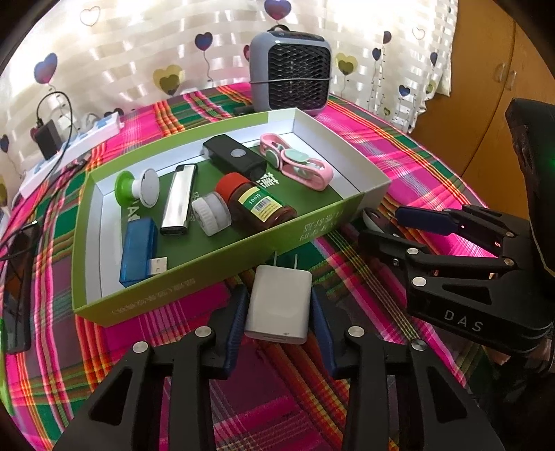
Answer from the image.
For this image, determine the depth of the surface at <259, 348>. 11.0 cm.
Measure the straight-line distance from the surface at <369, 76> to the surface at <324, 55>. Roughly 45.1 cm in a straight line.
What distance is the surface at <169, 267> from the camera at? Approximately 13.3 cm.
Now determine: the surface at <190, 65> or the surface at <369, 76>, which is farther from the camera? The surface at <369, 76> is the farther one.
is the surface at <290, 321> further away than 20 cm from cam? No.
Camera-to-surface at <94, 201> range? Maybe 14.6 cm.
